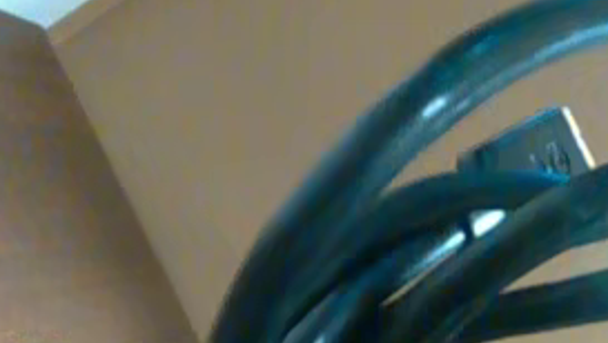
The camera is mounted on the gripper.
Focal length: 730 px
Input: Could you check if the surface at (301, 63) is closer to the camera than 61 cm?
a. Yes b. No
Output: b
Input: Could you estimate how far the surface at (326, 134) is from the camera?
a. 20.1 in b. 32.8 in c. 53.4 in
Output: b
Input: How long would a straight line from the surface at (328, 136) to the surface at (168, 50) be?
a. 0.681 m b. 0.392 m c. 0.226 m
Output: c
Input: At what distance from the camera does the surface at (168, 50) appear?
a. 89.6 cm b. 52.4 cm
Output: a
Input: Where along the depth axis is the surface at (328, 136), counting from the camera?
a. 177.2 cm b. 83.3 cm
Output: b
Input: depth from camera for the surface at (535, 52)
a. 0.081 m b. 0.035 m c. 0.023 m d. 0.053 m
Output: a
